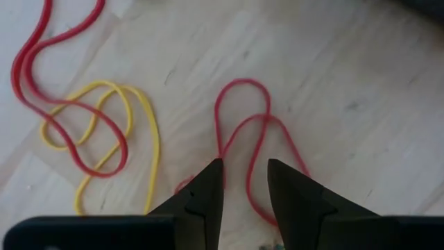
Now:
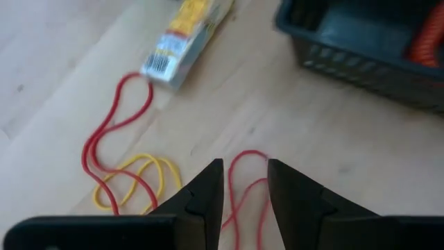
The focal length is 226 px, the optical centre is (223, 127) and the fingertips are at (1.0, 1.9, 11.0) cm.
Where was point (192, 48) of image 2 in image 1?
out of view
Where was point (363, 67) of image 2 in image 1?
out of view
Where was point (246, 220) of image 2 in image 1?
[235, 161]
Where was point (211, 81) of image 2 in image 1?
out of view
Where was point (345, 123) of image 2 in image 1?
[361, 51]
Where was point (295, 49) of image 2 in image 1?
out of view
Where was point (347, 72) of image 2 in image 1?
out of view
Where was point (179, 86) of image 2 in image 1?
out of view
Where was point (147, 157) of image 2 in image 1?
[107, 85]
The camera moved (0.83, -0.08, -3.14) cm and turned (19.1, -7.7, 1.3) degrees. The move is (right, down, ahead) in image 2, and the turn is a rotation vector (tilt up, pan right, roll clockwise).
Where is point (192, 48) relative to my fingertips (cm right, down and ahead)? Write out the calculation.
Match in image 1: out of view, so can't triangulate
Depth: about 15.7 cm
Right of the camera = (x - centre x) * depth / focal length = (192 - 223) * 15.7 / 226 = -2.2 cm
Down from the camera = (y - centre y) * depth / focal length = (48 - 127) * 15.7 / 226 = -5.5 cm
Offset = (right, down, depth) - fingertips = (-2.2, -5.5, 15.7) - (1.0, 1.9, 11.0) = (-3.2, -7.4, 4.7) cm
If I closed now, would that point be between the fingertips? no
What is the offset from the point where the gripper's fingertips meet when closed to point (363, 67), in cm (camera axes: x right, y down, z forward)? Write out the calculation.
Match in image 1: out of view, so can't triangulate
Depth: about 11.4 cm
Right of the camera = (x - centre x) * depth / focal length = (363 - 223) * 11.4 / 226 = 7.1 cm
Down from the camera = (y - centre y) * depth / focal length = (67 - 127) * 11.4 / 226 = -3.0 cm
Offset = (right, down, depth) - fingertips = (7.1, -3.0, 11.4) - (1.0, 1.9, 11.0) = (6.1, -4.9, 0.4) cm
If I closed now, would that point be between the fingertips? no
